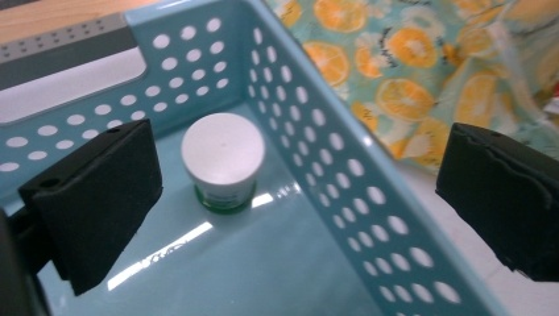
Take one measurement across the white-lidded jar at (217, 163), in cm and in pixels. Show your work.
True span ≈ 3.9 cm
Edges: (190, 176), (264, 141)
Span in the image = sqrt((264 - 190)^2 + (176 - 141)^2) = 82 px
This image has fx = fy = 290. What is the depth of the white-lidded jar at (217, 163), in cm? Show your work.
Depth = focal length * true span / span in the image = 290 * 3.9 / 82 = 13.8 cm
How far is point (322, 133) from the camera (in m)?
0.14
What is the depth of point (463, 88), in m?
0.18
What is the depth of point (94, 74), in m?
0.15
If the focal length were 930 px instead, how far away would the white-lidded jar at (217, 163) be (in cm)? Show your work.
Depth = focal length * true span / span in the image = 930 * 3.9 / 82 = 44.2 cm
